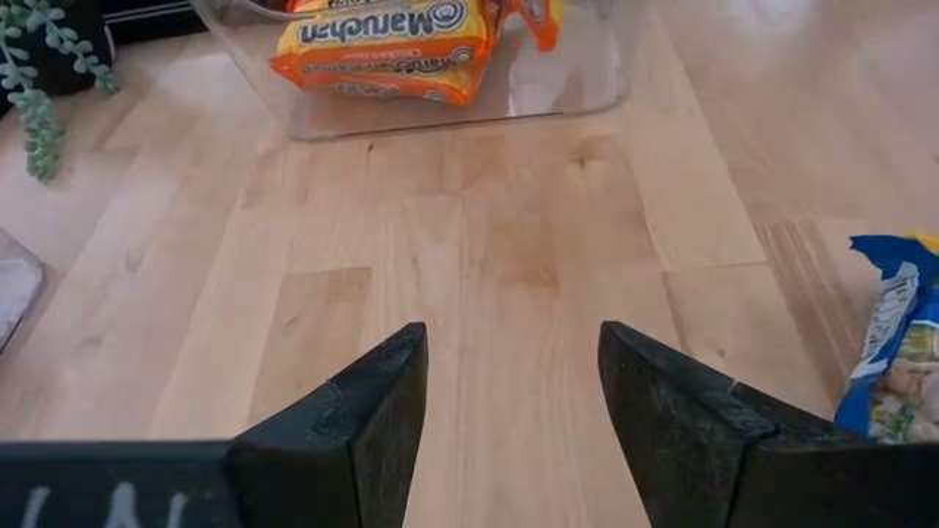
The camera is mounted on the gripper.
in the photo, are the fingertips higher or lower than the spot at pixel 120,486 Higher
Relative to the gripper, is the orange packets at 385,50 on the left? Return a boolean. True
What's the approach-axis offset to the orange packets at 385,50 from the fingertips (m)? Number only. 0.196
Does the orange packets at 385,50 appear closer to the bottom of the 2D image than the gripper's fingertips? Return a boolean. False
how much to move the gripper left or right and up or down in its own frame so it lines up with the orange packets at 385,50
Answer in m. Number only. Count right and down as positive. [-0.061, -0.080]
